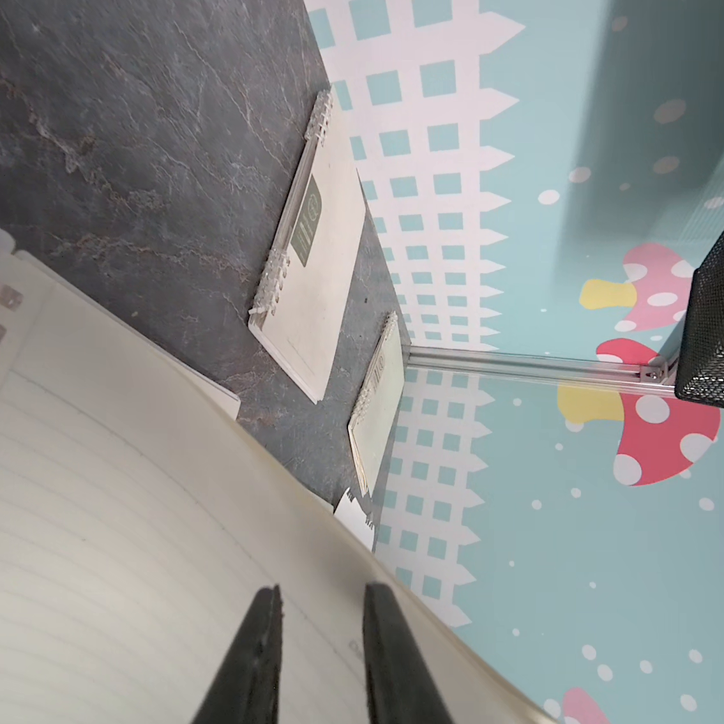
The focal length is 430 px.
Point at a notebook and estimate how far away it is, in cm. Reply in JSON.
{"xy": [308, 269], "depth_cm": 34.5}
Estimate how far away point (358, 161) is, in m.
0.494
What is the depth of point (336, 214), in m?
0.387
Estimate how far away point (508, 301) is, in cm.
66.2
